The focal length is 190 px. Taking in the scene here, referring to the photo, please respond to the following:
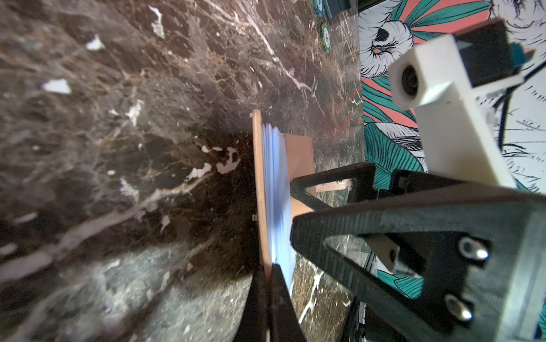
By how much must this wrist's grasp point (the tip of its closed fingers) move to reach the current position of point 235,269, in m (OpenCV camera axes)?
(-0.020, 0.011, 0.028)

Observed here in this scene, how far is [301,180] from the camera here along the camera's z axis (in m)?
0.18

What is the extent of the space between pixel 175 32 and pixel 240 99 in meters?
0.05

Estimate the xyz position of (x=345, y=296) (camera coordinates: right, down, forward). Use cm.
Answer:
(13.4, 21.1, 32.9)

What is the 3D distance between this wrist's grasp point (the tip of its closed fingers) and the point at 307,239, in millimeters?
28

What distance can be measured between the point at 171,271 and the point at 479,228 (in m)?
0.12

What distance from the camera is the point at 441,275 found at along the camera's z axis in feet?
0.25

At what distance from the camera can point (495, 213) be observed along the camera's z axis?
0.06m

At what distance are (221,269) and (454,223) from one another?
11.1cm

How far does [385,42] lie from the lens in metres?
0.61

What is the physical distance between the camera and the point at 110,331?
0.237 feet

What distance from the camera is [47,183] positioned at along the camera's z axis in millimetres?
61

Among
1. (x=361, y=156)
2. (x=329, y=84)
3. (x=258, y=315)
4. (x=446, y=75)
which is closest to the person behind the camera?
(x=258, y=315)

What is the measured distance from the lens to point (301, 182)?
7.03 inches

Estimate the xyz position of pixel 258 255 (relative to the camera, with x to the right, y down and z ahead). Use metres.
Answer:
(-0.006, 0.062, 0.142)

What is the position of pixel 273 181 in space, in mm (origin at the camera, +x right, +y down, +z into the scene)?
(3, 9, 111)

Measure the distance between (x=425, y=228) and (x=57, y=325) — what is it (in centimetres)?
12.9

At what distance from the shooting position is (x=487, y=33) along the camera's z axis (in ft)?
0.32

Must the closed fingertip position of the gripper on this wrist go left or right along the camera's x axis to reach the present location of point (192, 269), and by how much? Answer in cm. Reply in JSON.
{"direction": "left", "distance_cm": 3.8}

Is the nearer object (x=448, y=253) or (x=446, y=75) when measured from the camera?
(x=448, y=253)

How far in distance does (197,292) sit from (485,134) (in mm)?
163

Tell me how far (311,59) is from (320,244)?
23.5 cm

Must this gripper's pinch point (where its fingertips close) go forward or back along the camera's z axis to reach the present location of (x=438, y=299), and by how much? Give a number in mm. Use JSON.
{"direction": "back", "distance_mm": 17}

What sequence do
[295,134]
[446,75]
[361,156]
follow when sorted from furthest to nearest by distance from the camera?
[361,156]
[295,134]
[446,75]

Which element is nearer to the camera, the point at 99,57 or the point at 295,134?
the point at 99,57

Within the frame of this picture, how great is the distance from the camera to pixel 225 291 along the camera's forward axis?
0.379 feet
